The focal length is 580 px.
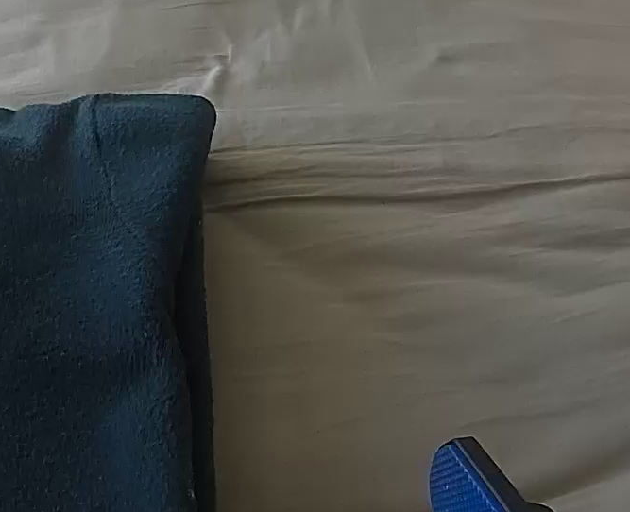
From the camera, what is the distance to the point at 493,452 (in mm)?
214

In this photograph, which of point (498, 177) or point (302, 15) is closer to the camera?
point (498, 177)

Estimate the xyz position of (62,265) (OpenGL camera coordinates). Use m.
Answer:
(-0.096, -0.004, -0.208)

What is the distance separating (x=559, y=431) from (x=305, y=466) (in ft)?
0.358

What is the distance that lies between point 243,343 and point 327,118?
0.540ft

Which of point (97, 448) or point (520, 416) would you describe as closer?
point (97, 448)

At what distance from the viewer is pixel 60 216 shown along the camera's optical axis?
22.3 cm

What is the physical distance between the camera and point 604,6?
1.713 feet

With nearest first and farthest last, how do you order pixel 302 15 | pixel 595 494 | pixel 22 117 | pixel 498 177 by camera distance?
pixel 595 494, pixel 22 117, pixel 498 177, pixel 302 15

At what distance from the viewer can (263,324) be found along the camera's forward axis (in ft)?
0.798

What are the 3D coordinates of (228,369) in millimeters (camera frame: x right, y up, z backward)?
(-34, -45, -226)

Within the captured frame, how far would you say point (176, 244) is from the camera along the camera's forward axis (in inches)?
8.60

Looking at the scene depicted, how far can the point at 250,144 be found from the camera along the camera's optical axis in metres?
0.322

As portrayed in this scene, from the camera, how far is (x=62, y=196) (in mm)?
230

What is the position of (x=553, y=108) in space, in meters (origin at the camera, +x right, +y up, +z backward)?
(0.173, 0.103, -0.381)

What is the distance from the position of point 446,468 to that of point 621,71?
1.482 feet

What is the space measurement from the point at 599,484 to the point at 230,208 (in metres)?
0.215

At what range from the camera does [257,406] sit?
0.714 feet

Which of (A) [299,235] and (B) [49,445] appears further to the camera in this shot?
(A) [299,235]

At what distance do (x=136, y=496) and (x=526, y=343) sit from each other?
178 millimetres

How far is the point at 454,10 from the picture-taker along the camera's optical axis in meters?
0.468

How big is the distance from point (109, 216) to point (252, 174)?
0.099 metres

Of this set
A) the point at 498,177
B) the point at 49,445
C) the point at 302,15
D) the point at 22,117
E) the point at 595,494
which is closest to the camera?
the point at 49,445
